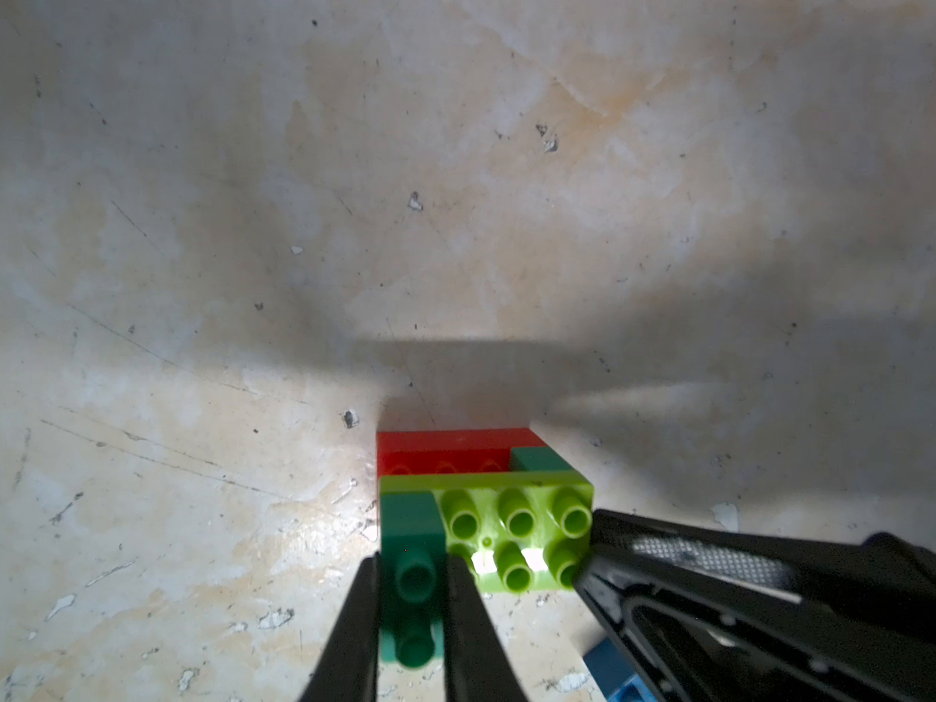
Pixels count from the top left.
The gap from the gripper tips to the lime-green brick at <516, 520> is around 32 millimetres.
